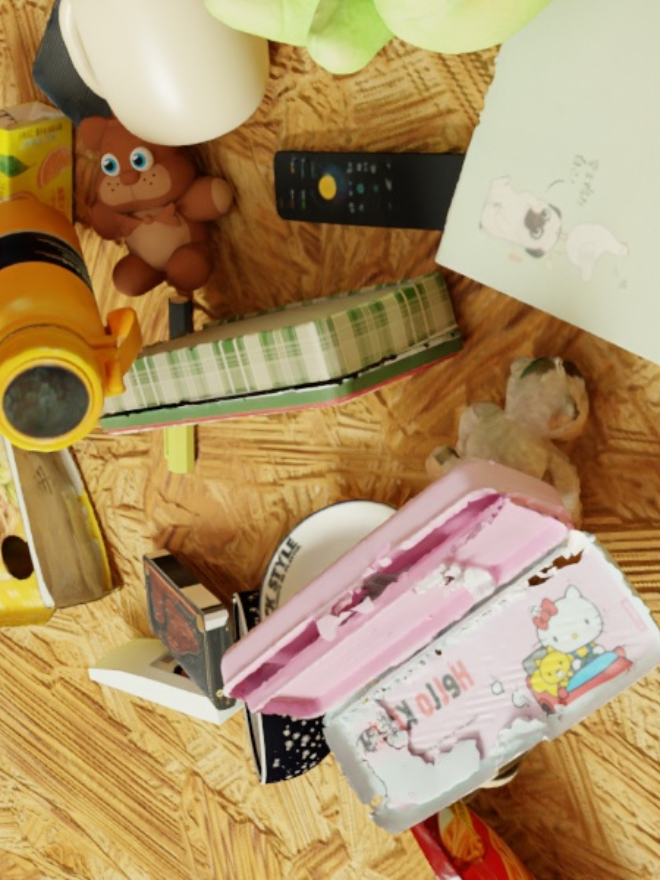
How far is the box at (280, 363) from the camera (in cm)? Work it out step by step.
Opposite edges: (105, 402), (457, 324)
Real size ≈ 20.3 cm
Apparent size = √((457 - 105)² + (402 - 324)²) = 361 px
Focal length ≈ 1350 px
Distance = focal length · real size / apparent size = 1350 · 20.3 / 361 = 75.9 cm
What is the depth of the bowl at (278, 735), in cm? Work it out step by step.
Opposite edges: (251, 591), (297, 776)
Real size ≈ 12.2 cm
Apparent size = √((297 - 251)² + (776 - 591)²) = 191 px
Distance = focal length · real size / apparent size = 1350 · 12.2 / 191 = 86.2 cm
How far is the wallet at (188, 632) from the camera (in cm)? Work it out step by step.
Opposite edges: (145, 581), (234, 702)
Real size ≈ 10.4 cm
Apparent size = √((234 - 145)² + (702 - 581)²) = 150 px
Distance = focal length · real size / apparent size = 1350 · 10.4 / 150 = 93.6 cm
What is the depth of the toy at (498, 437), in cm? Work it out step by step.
Opposite edges: (572, 362), (572, 516)
Real size ≈ 8.0 cm
Apparent size = 516 - 362 = 154 px
Distance = focal length · real size / apparent size = 1350 · 8.0 / 154 = 70.1 cm
